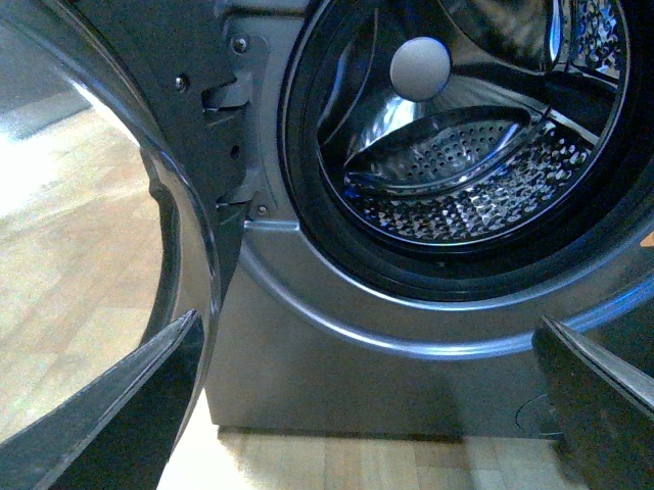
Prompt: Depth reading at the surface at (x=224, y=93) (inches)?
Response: 12.6

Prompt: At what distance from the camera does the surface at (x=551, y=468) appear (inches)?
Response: 23.8

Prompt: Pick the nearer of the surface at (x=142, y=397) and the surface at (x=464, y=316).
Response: surface at (x=142, y=397)

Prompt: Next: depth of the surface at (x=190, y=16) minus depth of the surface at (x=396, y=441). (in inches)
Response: -14.9

